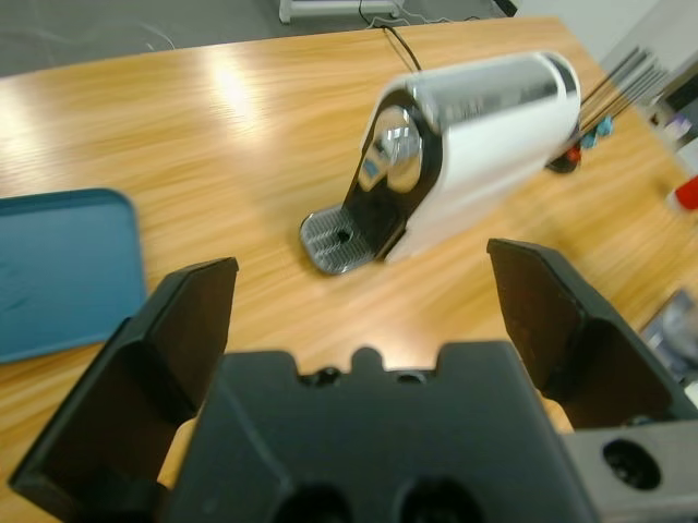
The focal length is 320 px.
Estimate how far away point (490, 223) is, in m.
0.519
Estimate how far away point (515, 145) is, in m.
0.288
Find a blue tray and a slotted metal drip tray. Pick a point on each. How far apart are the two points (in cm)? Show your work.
Blue tray: at (71, 269), depth ≈ 32.7 cm
Slotted metal drip tray: at (338, 250), depth ≈ 39.5 cm
Difference in the image plane ≈ 27.0 cm
Depth difference = 39.5 − 32.7 = 6.8 cm
Distance = √(difference in the image plane² + depth difference²) = √(27.0² + 6.8²) = 27.8 cm
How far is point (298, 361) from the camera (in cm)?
36.3
